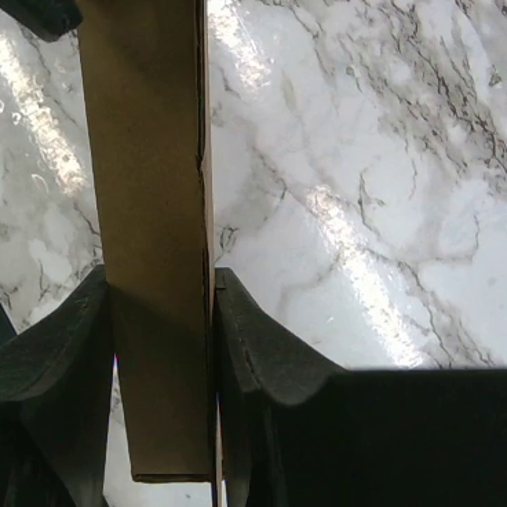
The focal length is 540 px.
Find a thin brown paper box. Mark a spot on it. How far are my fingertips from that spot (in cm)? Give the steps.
Where the fingertips would meet: at (166, 278), depth ≈ 14.9 cm
Thin brown paper box: at (143, 4), depth ≈ 10.3 cm
Forward = object depth − fingertip depth = 10.3 − 14.9 = -4.6 cm
Right of the fingertips ≈ -0.2 cm
Down from the fingertips ≈ -5.8 cm
Straight-line distance = √(forward² + right² + down²) = √((-4.6)² + (-0.2)² + (-5.8)²) = 7.4 cm
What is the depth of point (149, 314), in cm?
12.9
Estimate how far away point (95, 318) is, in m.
0.106
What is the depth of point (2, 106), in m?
0.277
